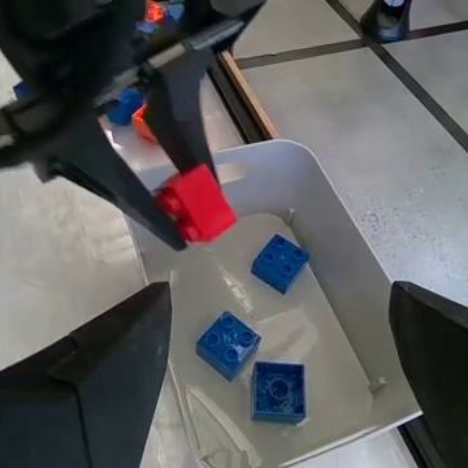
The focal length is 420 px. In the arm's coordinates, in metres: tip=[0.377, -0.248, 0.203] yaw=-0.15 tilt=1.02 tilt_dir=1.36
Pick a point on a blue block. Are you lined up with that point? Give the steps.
Blue block: pixel (229, 342)
Going straight down, the gripper lands at: (227, 453)
Error right in the picture ≈ -0.001 m
Error up in the picture ≈ 0.062 m
Picture right, in the arm's axes = (cos(yaw), sin(yaw)) = (cos(-0.15), sin(-0.15)) = (0.989, -0.149)
Picture up, in the arm's axes = (-sin(yaw), cos(yaw)) = (0.149, 0.989)
Move = error right * picture right + error up * picture up = -0.001 * (0.989, -0.149) + 0.062 * (0.149, 0.989) = (0.008, 0.061) m
Target = tip + move = (0.377, -0.248) + (0.008, 0.061) = (0.385, -0.187) m
Distance to move = sqrt(0.008^2 + 0.061^2) = 0.062 m
Lined up (within 0.02 m)? 0.062 >= 0.02, so no
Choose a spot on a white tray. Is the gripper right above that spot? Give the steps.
White tray: pixel (321, 325)
Going straight down, the gripper lands at: (227, 453)
Error right in the picture ≈ 0.068 m
Error up in the picture ≈ 0.085 m
Picture right, in the arm's axes = (cos(yaw), sin(yaw)) = (cos(-0.15), sin(-0.15)) = (0.989, -0.149)
Picture up, in the arm's axes = (-sin(yaw), cos(yaw)) = (0.149, 0.989)
Move = error right * picture right + error up * picture up = 0.068 * (0.989, -0.149) + 0.085 * (0.149, 0.989) = (0.080, 0.074) m
Target = tip + move = (0.377, -0.248) + (0.080, 0.074) = (0.457, -0.174) m
Distance to move = sqrt(0.080^2 + 0.074^2) = 0.109 m
Lined up (within 0.02 m)? 0.109 >= 0.02, so no
